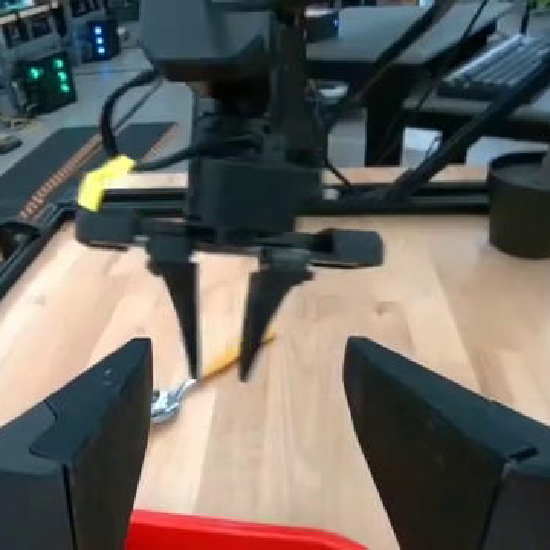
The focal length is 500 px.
Suppose the arm on whichever side of the frame is closer handles the spoon seen at x=167, y=397. Is that the right-side arm?
No
Could the gripper sweep through the whole left half of the photo and hit the spoon seen at x=167, y=397?
Yes
